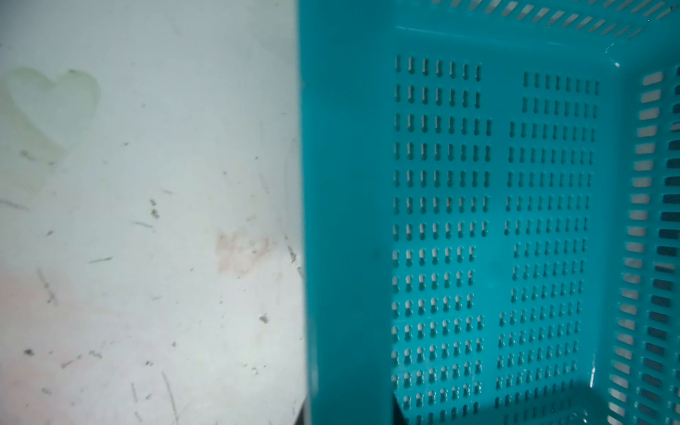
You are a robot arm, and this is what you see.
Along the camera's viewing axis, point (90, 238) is 116mm out.
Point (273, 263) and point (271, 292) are 16mm apart.
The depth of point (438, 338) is 149mm.
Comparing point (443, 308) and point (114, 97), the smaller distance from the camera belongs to point (114, 97).
